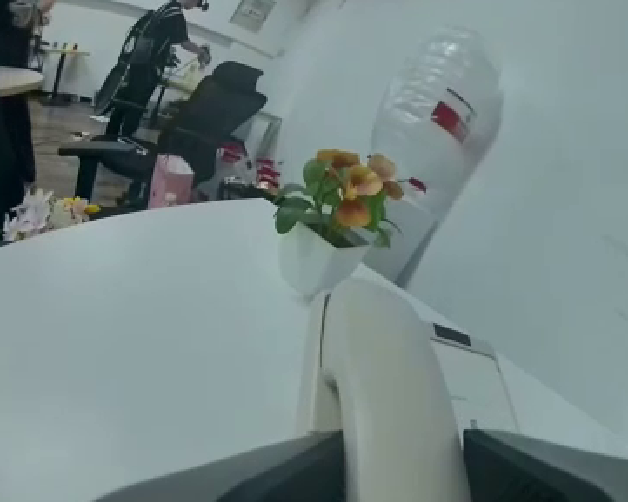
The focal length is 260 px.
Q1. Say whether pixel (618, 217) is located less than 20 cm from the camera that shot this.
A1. No

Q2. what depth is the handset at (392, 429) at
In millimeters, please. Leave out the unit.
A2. 70

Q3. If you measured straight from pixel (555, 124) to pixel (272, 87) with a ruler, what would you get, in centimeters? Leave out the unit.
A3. 380

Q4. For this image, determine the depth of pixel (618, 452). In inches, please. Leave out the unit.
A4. 6

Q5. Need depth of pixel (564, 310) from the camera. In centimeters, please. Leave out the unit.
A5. 40

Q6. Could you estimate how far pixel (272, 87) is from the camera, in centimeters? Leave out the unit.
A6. 358

